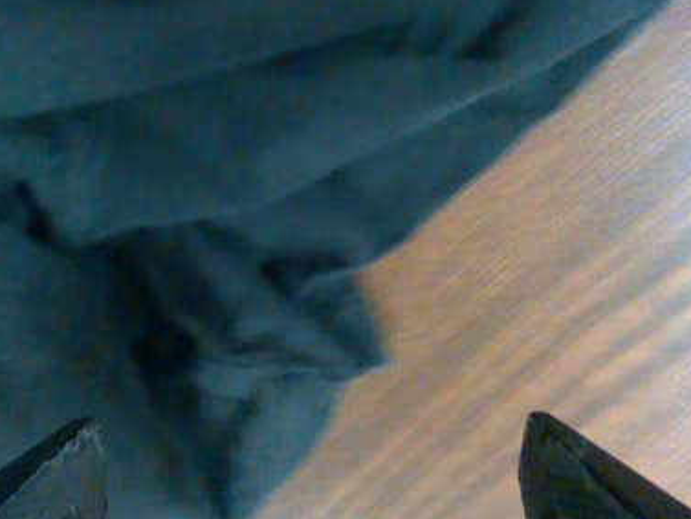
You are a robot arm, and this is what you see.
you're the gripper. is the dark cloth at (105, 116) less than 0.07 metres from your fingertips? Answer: no
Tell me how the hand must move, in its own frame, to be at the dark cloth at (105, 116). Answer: left by 0.061 metres, up by 0.028 metres, forward by 0.099 metres
